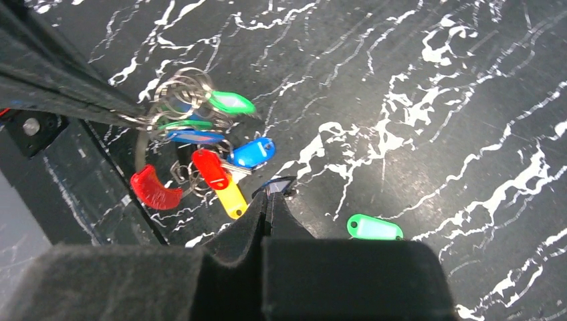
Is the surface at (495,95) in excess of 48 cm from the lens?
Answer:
No.
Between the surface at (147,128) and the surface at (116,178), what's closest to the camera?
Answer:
The surface at (147,128).
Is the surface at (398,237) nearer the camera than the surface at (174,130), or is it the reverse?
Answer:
The surface at (174,130).
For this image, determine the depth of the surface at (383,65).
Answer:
25.9 cm.
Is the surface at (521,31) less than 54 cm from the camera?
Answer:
Yes.
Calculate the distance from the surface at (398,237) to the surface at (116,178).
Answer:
29.8 cm.
